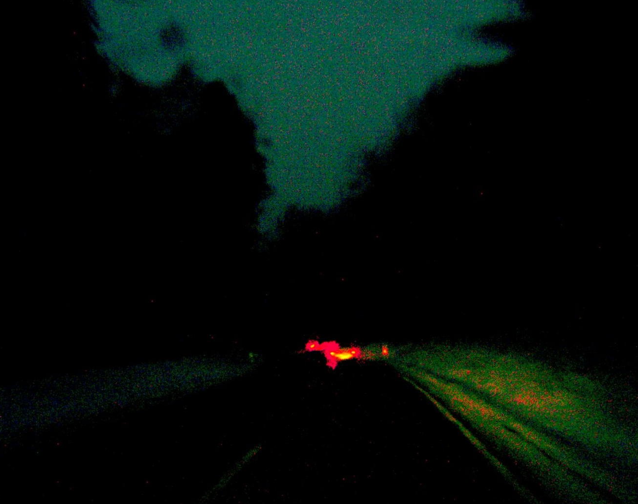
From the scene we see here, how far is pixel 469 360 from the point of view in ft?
55.2

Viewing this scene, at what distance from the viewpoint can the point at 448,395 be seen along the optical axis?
1096cm

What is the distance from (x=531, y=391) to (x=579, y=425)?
309 centimetres

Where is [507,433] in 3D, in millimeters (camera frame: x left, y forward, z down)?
(-2711, 6338, 2562)

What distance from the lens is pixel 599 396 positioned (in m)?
7.19

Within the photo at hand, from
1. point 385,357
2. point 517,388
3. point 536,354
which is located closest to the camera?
point 517,388

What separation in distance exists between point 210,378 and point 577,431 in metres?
14.0

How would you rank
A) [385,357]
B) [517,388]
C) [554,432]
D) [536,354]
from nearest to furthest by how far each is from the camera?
[554,432]
[517,388]
[536,354]
[385,357]

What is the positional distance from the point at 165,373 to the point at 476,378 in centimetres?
1083

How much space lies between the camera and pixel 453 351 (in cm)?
2151

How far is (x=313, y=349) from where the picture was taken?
44.4 m

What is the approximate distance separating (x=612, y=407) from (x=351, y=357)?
814 inches

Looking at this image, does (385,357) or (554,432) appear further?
(385,357)

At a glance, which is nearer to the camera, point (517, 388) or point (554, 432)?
point (554, 432)

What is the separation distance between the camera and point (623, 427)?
5.65 metres

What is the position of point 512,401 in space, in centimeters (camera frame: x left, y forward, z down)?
(-403, 924, 303)

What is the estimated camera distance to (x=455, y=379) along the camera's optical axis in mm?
13814

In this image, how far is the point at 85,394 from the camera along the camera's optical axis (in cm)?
1161

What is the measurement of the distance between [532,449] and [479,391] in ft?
20.1

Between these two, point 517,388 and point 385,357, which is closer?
point 517,388

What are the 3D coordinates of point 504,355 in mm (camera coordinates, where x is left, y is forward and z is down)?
(-5840, 14225, 3139)

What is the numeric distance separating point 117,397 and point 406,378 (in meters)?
8.97

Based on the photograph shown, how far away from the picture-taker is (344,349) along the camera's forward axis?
2688 cm
